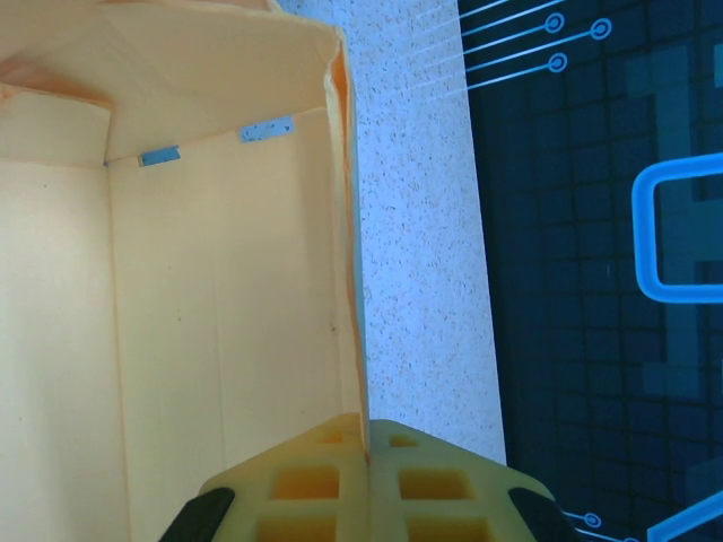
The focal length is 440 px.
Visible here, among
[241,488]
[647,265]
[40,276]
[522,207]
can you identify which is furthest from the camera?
[522,207]

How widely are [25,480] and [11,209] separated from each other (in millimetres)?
79

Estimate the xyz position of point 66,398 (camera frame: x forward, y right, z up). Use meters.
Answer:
(0.135, -0.092, -0.038)

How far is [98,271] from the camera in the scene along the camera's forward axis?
0.143 metres

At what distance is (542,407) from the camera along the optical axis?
512mm

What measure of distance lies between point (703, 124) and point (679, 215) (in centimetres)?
7.9

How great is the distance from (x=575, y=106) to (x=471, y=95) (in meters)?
0.108

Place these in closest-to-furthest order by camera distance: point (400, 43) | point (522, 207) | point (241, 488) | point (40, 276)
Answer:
point (241, 488)
point (40, 276)
point (400, 43)
point (522, 207)

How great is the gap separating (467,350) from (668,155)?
25.8cm

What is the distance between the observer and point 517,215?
0.483m

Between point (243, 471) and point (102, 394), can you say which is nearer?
point (243, 471)

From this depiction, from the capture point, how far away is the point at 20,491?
129mm

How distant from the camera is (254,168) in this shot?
0.413ft

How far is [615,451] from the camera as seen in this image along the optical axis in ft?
1.565

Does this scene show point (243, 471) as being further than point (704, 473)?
No

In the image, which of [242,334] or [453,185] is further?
[453,185]

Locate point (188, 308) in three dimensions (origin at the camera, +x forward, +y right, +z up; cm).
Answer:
(14.0, -5.5, -1.1)

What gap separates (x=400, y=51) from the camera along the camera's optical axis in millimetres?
353

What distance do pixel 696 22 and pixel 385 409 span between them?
0.413 metres

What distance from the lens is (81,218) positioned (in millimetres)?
139

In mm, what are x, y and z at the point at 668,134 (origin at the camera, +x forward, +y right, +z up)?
(396, 276, 127)

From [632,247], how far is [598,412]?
184 mm

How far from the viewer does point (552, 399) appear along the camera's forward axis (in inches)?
19.81
